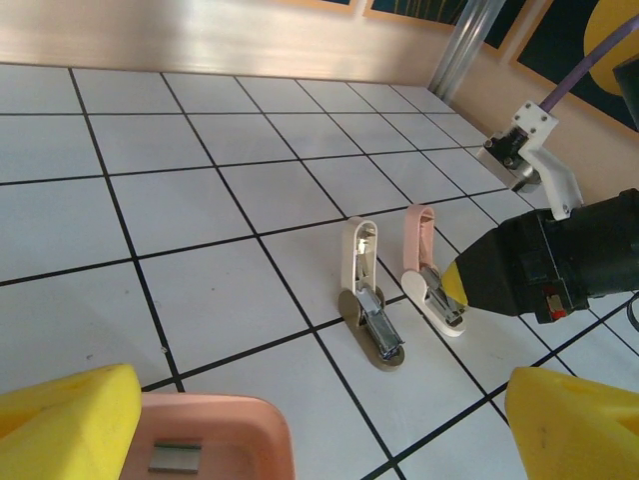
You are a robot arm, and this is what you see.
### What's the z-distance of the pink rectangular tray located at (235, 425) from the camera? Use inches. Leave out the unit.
8.2

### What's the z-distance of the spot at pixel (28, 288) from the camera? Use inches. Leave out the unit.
9.8

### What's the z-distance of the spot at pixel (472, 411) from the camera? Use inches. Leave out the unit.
11.1

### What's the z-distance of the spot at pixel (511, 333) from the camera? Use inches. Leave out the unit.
13.8

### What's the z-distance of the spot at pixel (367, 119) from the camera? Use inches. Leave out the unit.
22.8

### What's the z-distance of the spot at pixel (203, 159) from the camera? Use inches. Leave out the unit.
15.7

